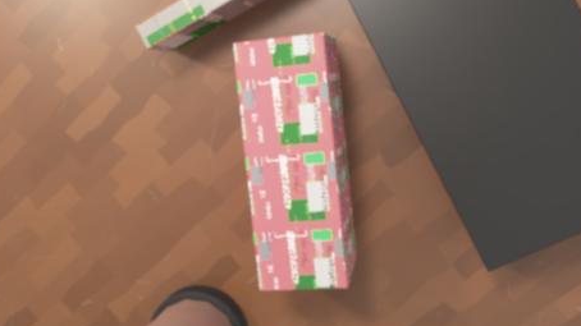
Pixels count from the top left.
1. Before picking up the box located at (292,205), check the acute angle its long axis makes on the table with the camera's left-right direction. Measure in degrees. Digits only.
84
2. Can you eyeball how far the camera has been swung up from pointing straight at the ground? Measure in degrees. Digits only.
14
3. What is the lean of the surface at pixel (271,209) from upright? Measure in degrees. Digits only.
90
